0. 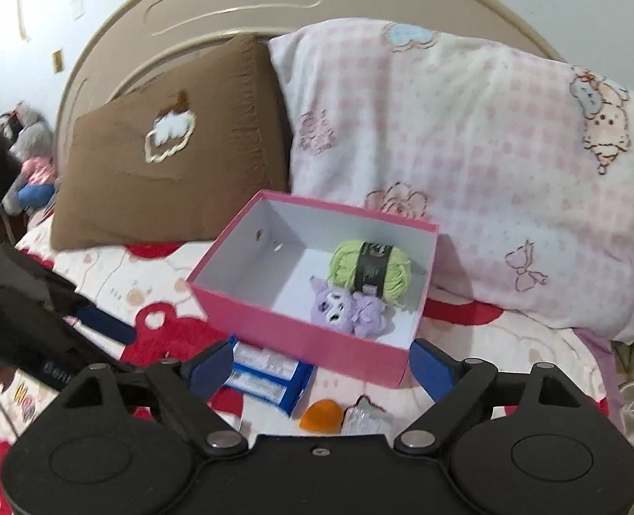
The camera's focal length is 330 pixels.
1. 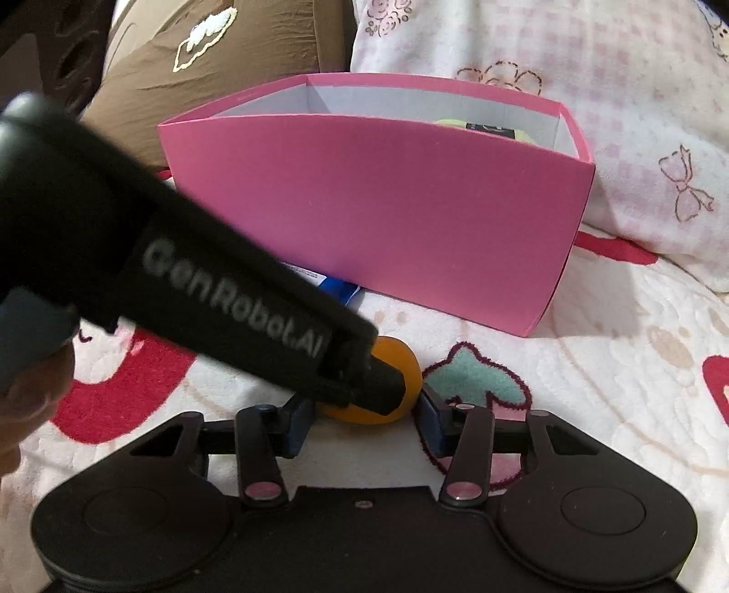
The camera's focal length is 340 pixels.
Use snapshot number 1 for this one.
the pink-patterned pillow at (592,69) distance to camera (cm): 20.8
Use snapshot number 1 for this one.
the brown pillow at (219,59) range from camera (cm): 33.3
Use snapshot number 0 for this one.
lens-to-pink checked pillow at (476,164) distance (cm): 39.3
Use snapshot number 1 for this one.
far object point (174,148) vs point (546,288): point (174,148)
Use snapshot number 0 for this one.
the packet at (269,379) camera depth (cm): 39.3
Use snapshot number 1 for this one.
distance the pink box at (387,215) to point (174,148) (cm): 17.3
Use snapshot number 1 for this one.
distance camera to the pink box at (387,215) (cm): 17.0
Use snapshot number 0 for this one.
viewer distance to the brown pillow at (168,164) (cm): 54.7
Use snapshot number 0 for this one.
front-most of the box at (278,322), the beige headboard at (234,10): box
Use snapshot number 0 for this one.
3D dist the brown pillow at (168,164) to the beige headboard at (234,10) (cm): 31.5
